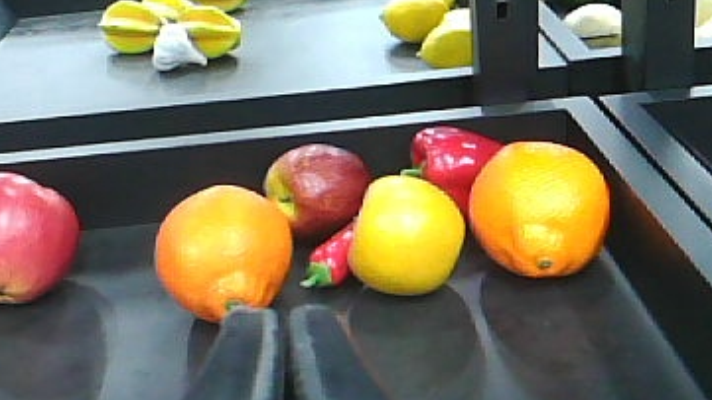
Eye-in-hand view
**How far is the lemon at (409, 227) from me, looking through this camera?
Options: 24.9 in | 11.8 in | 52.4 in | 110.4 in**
24.9 in

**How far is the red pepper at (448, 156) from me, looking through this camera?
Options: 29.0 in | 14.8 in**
29.0 in

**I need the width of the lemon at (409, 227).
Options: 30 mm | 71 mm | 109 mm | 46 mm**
71 mm

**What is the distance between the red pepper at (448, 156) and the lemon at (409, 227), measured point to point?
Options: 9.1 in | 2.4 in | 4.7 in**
4.7 in

